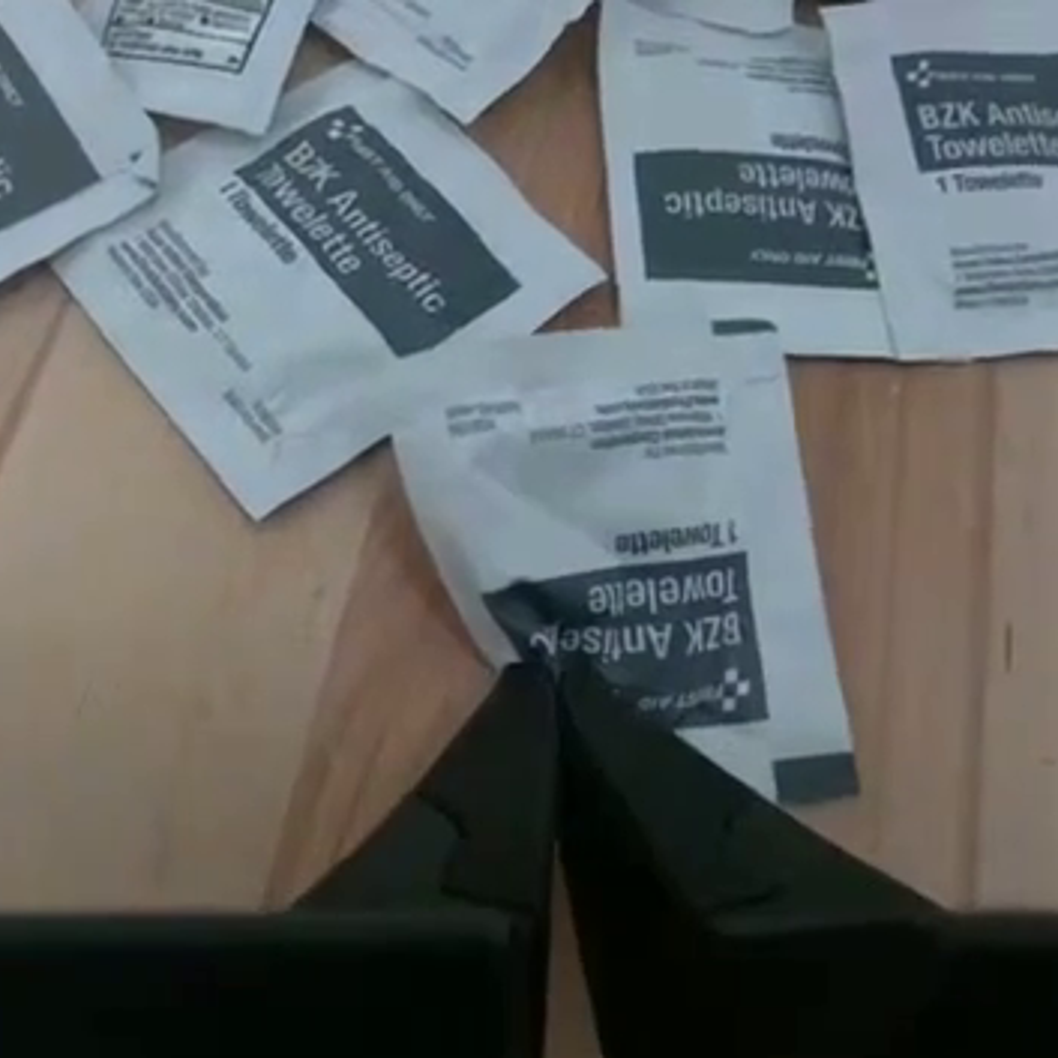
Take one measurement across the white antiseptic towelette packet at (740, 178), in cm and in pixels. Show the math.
Actual span ≈ 3.7 cm
Edge pixels: (608, 190), (850, 169)
Apparent span = √((850 - 608)² + (190 - 169)²) = 243 px
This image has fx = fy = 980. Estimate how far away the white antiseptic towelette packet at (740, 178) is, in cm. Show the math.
Distance = focal length · actual span / apparent span = 980 · 3.7 / 243 = 14.9 cm
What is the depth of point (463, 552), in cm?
11.3
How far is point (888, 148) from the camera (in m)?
0.14
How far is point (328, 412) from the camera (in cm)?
12.1
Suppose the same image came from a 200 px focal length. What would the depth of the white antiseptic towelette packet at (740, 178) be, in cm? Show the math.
Distance = focal length · actual span / apparent span = 200 · 3.7 / 243 = 3.0 cm
